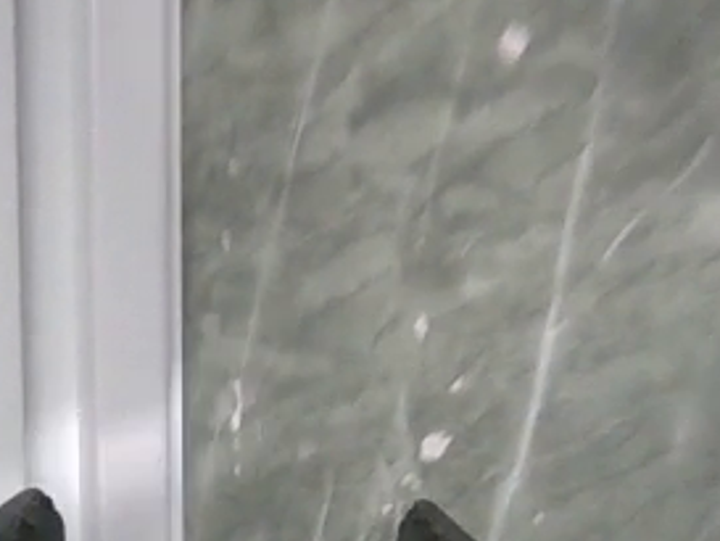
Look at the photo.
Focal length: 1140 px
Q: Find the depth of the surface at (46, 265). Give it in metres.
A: 0.220 m.
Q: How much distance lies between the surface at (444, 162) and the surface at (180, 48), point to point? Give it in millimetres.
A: 67 mm.
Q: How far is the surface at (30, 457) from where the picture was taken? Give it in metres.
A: 0.220 m.
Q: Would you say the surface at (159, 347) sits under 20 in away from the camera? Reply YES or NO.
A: YES.
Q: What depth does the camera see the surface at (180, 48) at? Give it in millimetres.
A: 232 mm.
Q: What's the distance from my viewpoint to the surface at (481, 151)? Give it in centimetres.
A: 27.0 cm.
